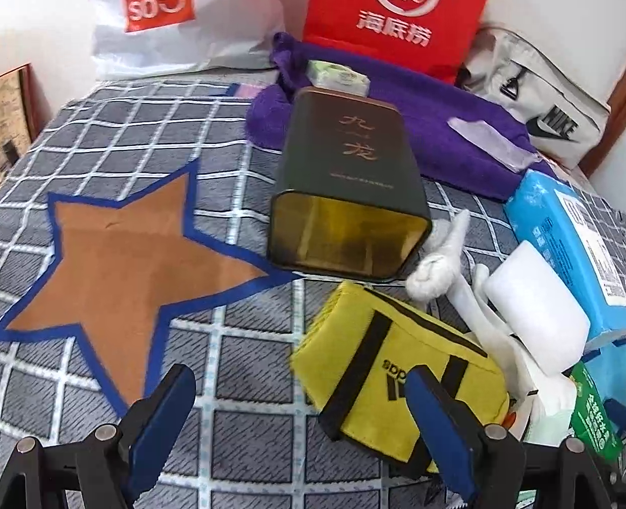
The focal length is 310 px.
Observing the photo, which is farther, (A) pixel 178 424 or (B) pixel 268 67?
(B) pixel 268 67

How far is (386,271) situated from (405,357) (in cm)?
5.6

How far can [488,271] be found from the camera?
0.194 m

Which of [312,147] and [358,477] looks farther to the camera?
[312,147]

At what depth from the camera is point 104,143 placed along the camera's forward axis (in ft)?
0.723

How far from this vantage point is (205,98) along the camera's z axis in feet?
0.914

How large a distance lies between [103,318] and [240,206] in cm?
11.0

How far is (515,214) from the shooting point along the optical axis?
24.9 cm

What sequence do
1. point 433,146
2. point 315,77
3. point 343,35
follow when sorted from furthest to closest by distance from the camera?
point 343,35 → point 315,77 → point 433,146

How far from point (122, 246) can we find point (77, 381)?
85 millimetres

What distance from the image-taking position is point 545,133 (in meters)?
0.381

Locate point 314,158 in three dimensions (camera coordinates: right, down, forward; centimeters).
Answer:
(0.1, -4.7, 14.8)

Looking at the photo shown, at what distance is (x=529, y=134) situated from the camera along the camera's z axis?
0.393 meters

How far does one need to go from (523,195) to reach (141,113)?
14.56 inches

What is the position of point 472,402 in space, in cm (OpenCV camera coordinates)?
(7.9, 6.9, 12.4)

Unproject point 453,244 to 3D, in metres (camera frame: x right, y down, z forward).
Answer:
(0.084, -0.007, 0.172)

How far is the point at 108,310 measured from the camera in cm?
14.1

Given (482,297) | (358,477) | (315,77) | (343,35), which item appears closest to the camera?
(358,477)

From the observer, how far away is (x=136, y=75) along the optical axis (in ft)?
0.967

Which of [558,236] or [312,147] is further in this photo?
[558,236]

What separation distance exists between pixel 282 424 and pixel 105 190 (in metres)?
0.198

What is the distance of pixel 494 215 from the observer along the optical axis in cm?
25.7
